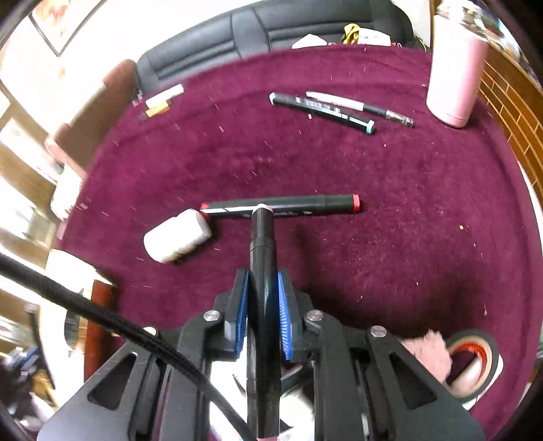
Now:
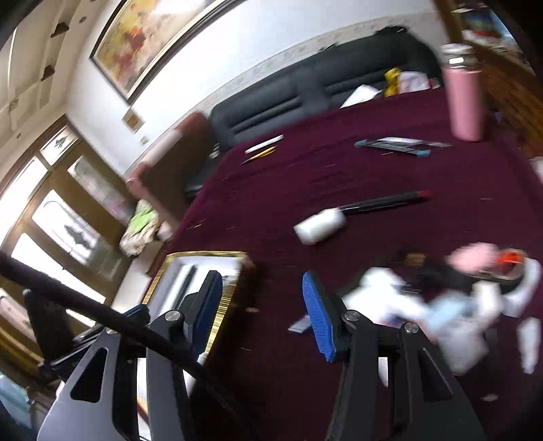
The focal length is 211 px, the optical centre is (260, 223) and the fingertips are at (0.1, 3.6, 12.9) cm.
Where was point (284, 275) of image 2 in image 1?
[135, 298]
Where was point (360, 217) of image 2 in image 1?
[242, 224]
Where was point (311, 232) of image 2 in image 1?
[159, 249]
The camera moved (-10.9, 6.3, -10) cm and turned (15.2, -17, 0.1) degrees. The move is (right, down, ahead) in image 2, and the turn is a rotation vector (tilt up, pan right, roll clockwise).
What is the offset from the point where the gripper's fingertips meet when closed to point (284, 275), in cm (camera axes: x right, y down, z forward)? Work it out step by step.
In image 1: (135, 298)
Lens distortion: too large to triangulate
Estimated depth ≈ 29.9 cm
Right of the camera ≈ 3.5 cm
Down from the camera ≈ 7.6 cm
From the fingertips = (right, down, depth) - fingertips = (3.5, 7.6, 29.9) - (0.1, 3.6, 12.9) = (3.4, 4.0, 17.0) cm
If I closed now, would that point be between the fingertips? no
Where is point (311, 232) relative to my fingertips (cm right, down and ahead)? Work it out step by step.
In image 1: (159, 249)
Lens distortion: too large to triangulate
Estimated depth ≈ 28.7 cm
Right of the camera = (x - centre x) * depth / focal length = (311 - 260) * 28.7 / 211 = 6.9 cm
Down from the camera = (y - centre y) * depth / focal length = (232 - 223) * 28.7 / 211 = 1.2 cm
From the fingertips = (right, down, depth) - fingertips = (6.9, 1.2, 28.7) - (0.1, 3.6, 12.9) = (6.8, -2.4, 15.8) cm
If I closed now, would that point be between the fingertips? no
